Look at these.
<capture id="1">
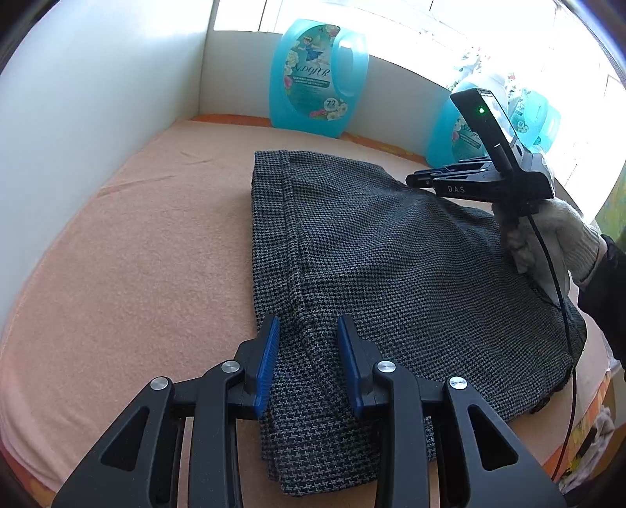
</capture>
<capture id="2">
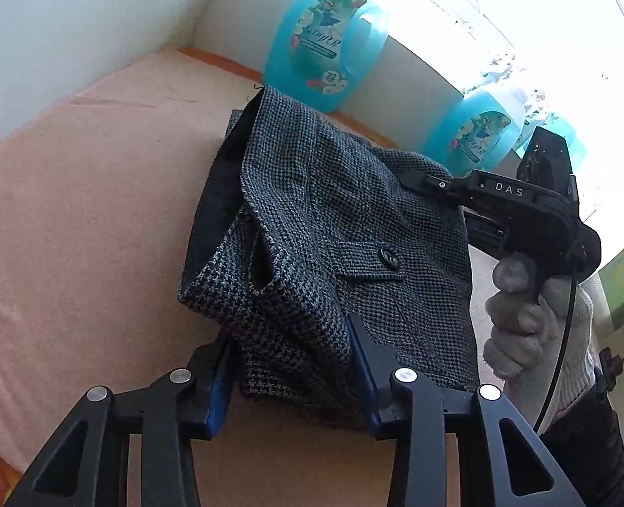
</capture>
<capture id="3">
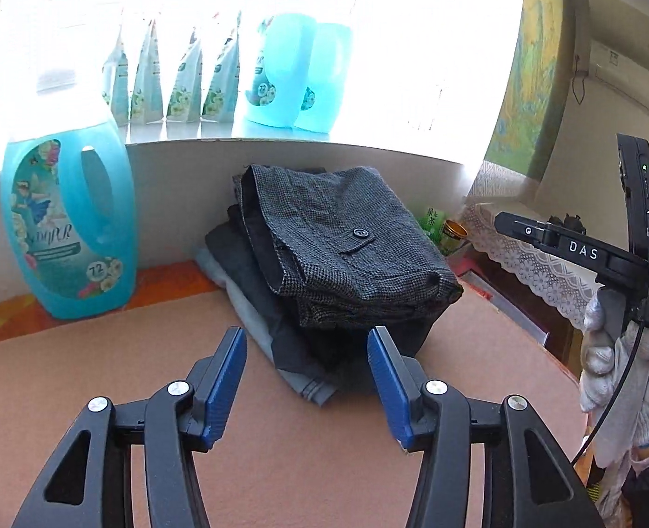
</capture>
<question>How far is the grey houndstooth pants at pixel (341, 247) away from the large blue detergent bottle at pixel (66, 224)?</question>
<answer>11.4in</answer>
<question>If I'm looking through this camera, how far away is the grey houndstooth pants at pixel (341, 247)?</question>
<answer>11.2in</answer>
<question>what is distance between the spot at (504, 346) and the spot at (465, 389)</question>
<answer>5.7in</answer>
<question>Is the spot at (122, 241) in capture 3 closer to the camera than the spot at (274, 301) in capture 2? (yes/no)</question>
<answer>No</answer>
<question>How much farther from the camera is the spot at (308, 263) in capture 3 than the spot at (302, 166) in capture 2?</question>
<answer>2.1in</answer>
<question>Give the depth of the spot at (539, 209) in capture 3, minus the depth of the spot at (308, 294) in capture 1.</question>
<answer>57.9in</answer>
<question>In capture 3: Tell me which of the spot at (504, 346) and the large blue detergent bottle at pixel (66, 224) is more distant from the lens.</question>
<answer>The spot at (504, 346)</answer>
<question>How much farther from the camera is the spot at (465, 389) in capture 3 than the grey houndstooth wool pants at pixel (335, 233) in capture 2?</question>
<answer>5.3in</answer>
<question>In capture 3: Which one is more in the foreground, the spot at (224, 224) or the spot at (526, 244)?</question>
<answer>The spot at (224, 224)</answer>
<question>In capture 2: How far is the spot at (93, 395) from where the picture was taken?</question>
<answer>2.3in</answer>
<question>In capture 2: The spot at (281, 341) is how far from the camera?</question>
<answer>3.8in</answer>
